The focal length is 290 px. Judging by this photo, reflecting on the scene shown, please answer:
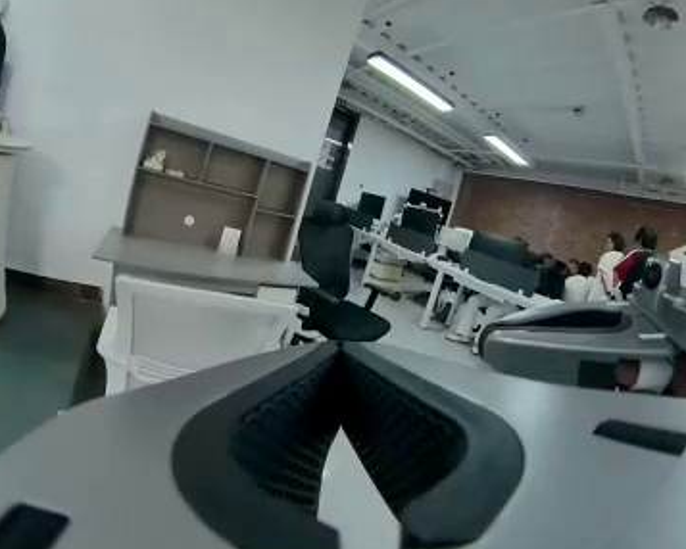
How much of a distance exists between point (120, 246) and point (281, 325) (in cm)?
84.5

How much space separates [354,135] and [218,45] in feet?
11.420

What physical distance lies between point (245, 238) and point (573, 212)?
5.865 meters

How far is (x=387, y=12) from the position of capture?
6.308 feet

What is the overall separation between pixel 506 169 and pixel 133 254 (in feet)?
20.734

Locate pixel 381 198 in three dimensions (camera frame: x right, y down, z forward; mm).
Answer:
(614, -1187, 4438)

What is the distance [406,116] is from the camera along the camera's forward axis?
4267 millimetres

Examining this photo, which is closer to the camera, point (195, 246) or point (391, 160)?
point (195, 246)

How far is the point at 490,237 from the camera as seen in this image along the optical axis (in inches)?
109.41

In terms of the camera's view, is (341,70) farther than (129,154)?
Yes

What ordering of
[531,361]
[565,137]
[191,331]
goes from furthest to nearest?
[565,137] → [191,331] → [531,361]

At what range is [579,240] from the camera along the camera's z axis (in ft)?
14.835

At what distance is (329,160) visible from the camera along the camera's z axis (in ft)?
14.536

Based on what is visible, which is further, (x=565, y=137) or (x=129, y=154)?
(x=565, y=137)

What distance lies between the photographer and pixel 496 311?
295.0cm

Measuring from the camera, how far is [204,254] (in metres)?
1.376

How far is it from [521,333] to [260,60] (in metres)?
1.722

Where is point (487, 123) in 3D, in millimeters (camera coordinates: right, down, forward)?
(2269, -2235, 3755)

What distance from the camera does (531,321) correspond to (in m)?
0.155

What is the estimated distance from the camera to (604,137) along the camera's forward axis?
112.45 inches

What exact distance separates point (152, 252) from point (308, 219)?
103.2 cm

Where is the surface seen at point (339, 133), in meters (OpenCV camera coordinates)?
(-0.068, -2.282, 4.306)

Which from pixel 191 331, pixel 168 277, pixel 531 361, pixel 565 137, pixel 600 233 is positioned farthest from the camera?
pixel 600 233
